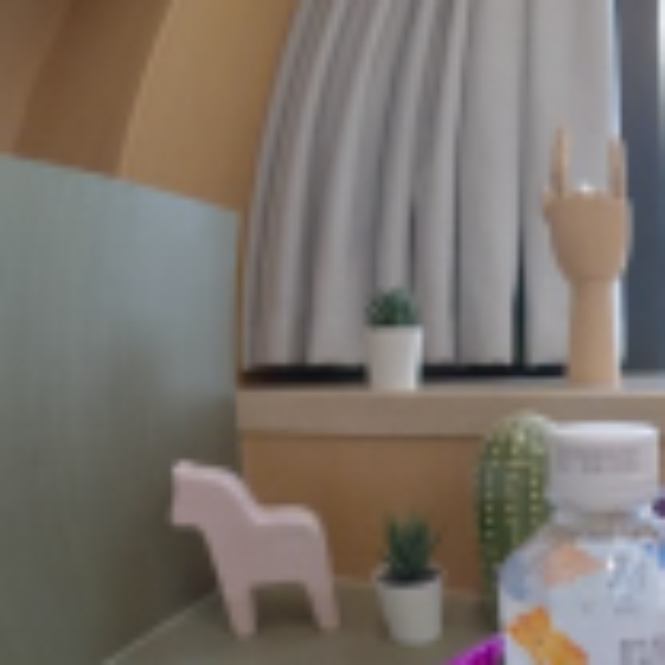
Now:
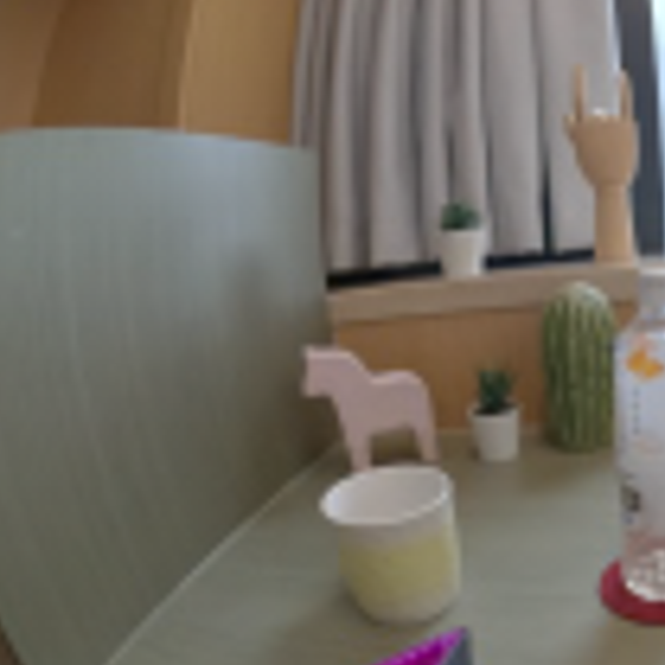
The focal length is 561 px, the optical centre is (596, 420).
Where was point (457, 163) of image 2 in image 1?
[420, 248]
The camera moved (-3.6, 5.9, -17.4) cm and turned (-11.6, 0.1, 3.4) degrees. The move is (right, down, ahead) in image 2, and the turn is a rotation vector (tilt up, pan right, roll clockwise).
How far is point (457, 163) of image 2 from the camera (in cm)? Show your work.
In image 1: (420, 248)
Lens distortion: too large to triangulate
Estimated depth ≈ 86.9 cm
